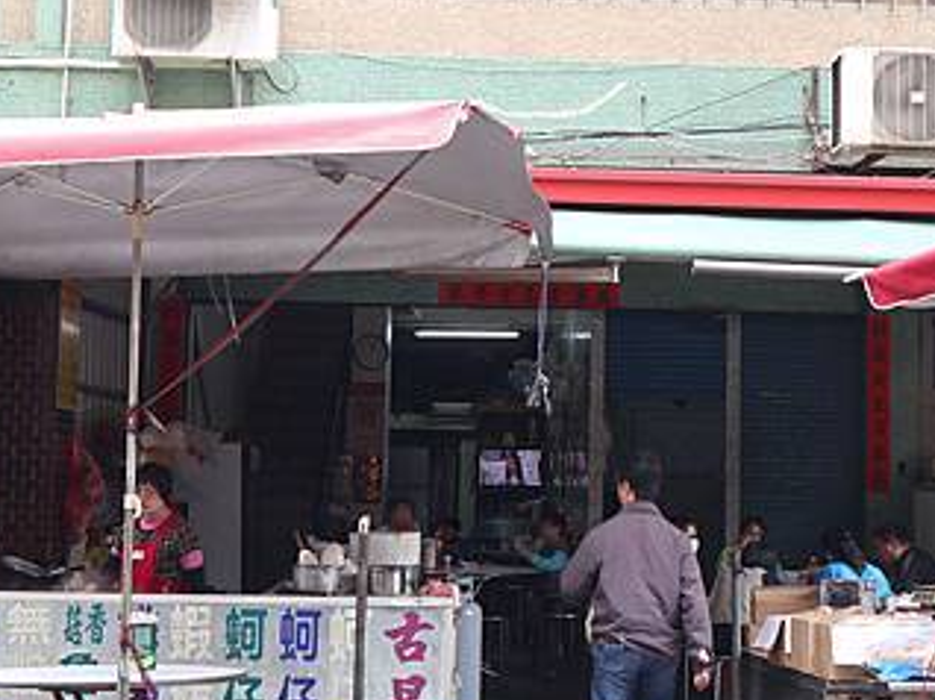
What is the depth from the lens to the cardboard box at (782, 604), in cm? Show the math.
Opposite edges: (747, 608), (818, 589)
Actual span across the line of sight ≈ 40.0 cm
Apparent span = √((818 - 747)² + (608 - 589)²) = 73 px
Focal length ≈ 1890 px
Distance from the camera = focal length × actual span / apparent span = 1890 × 40.0 / 73 = 1035.6 cm
